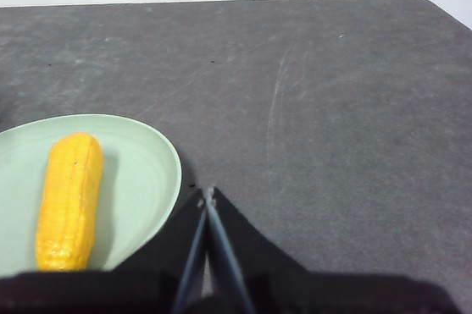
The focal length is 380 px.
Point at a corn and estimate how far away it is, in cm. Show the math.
Pixel: (66, 228)
Edge pixels: (42, 198), (95, 205)
Apparent size = sqrt((95 - 42)**2 + (205 - 198)**2) = 53 px
Real size ~ 3.5 cm
Depth = focal length * real size / apparent size = 380 * 3.5 / 53 = 25.1 cm
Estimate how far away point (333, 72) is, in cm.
47.5
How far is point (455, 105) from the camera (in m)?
0.397
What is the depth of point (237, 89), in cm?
45.2
